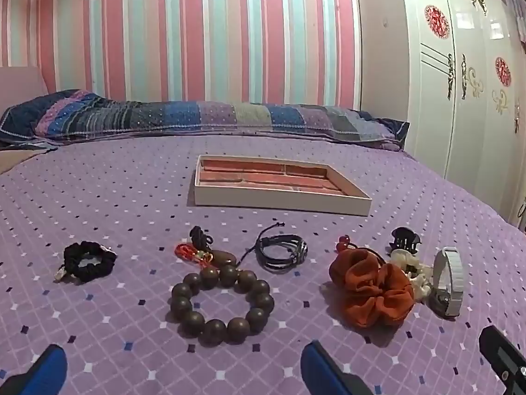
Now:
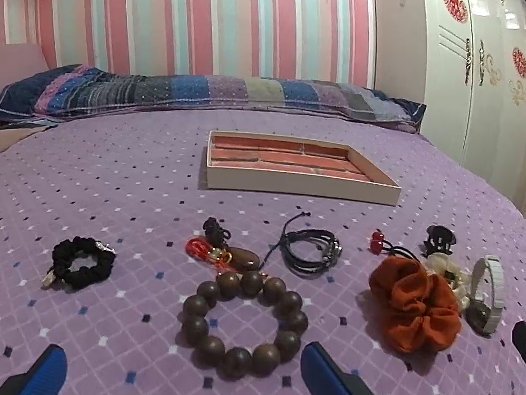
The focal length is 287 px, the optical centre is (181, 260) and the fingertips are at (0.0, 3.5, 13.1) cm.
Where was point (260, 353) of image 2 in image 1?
[234, 324]
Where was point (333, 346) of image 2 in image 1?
[296, 321]
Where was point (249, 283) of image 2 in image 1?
[226, 275]
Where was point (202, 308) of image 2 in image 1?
[186, 293]
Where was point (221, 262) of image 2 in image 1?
[204, 261]
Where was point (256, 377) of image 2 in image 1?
[231, 344]
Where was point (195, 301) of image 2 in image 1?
[181, 287]
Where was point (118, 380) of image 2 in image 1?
[118, 348]
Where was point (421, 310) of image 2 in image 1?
[375, 292]
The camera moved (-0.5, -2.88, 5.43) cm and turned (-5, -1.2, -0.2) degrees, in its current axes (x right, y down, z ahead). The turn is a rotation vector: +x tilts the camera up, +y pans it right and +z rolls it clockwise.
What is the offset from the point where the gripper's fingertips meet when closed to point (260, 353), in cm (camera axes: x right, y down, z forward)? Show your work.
In image 1: (234, 324)
Lens distortion: too large to triangulate
Estimated depth ≈ 17.5 cm
Right of the camera ≈ 5.2 cm
Down from the camera ≈ 6.1 cm
From the fingertips = (right, down, depth) - fingertips = (5.2, 6.1, 17.5) - (0.0, 3.5, 13.1) = (5.2, 2.6, 4.4) cm
Between the fingers? no
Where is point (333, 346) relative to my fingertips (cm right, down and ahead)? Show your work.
In image 1: (296, 321)
Lens distortion: too large to triangulate
Estimated depth ≈ 18.6 cm
Right of the camera ≈ 11.3 cm
Down from the camera ≈ 6.4 cm
From the fingertips = (right, down, depth) - fingertips = (11.3, 6.4, 18.6) - (0.0, 3.5, 13.1) = (11.3, 2.9, 5.5) cm
Between the fingers? no
